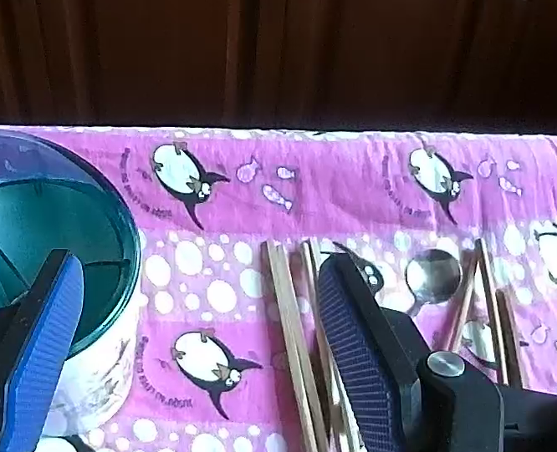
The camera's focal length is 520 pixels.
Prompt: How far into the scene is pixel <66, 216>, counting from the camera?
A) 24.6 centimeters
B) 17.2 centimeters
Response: A

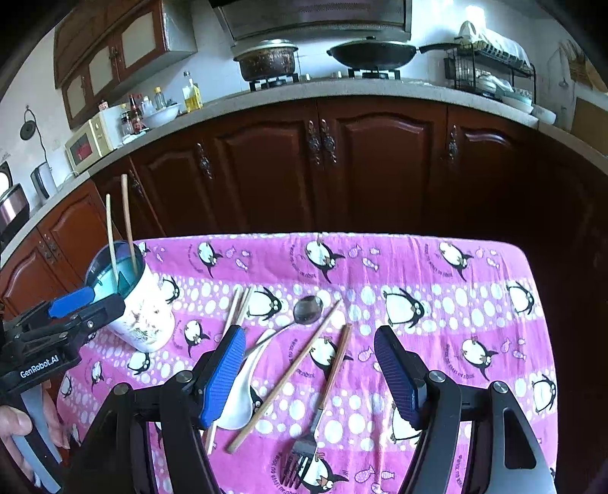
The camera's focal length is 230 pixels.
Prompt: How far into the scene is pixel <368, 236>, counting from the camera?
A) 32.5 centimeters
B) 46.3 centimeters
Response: A

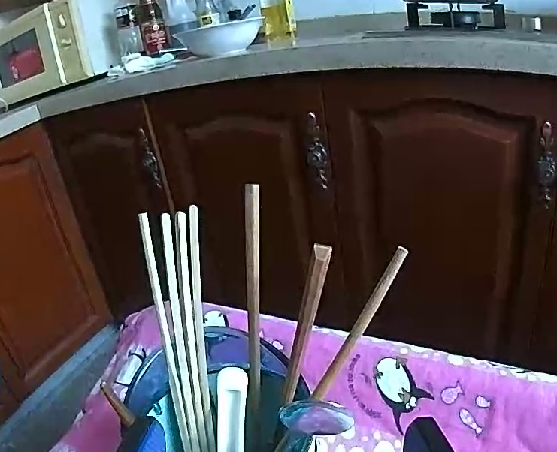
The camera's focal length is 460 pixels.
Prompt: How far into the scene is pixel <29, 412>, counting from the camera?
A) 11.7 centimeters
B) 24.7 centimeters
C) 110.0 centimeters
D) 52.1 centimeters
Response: C

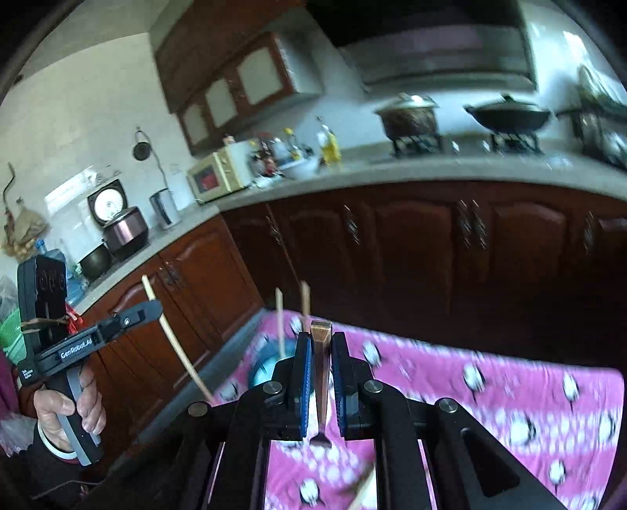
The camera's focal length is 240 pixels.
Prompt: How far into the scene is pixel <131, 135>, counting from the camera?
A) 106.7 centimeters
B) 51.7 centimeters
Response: A

